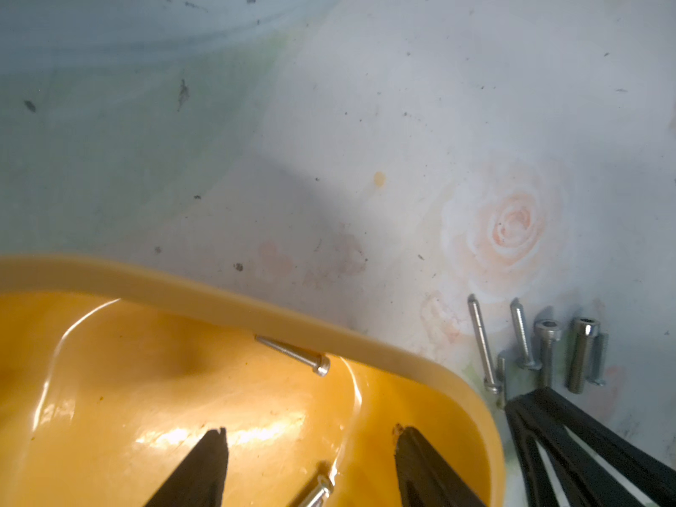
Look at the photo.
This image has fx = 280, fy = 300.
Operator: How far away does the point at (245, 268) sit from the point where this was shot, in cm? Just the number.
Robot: 11.4
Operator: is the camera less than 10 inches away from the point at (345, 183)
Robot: yes
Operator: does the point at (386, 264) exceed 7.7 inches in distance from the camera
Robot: no
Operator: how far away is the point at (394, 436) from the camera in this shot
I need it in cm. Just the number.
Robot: 13.4
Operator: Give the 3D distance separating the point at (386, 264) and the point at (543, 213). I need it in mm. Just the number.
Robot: 103
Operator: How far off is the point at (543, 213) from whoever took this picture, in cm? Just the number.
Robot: 17.6
